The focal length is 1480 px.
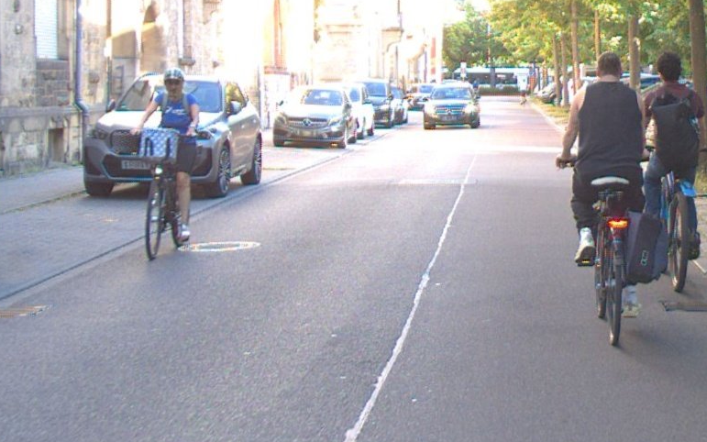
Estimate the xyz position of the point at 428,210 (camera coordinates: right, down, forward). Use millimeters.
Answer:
(907, -115, 17994)

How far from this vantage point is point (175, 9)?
35232mm

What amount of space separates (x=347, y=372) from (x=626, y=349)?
66.1 inches

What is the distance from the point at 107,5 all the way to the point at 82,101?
2.68 metres

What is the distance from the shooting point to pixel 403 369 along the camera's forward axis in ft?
27.2

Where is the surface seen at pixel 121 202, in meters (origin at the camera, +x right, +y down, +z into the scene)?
(-2.97, -0.25, 19.94)

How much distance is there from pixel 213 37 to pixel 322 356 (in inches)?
1252

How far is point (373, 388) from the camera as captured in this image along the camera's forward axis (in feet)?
25.5

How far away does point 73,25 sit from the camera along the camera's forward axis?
2748 cm

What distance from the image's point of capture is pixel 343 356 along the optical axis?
8675 millimetres

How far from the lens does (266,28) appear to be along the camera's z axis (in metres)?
47.0

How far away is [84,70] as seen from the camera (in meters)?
27.9

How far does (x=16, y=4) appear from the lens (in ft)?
79.8

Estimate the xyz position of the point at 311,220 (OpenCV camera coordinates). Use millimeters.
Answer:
(-470, -10, 17162)

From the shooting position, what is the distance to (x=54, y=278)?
1301 centimetres
